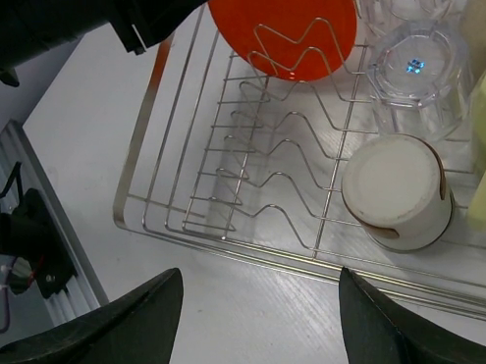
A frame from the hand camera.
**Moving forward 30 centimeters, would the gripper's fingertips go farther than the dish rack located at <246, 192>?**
Yes

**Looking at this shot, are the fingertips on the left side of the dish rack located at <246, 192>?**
No

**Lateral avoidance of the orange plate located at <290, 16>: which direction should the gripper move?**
Left

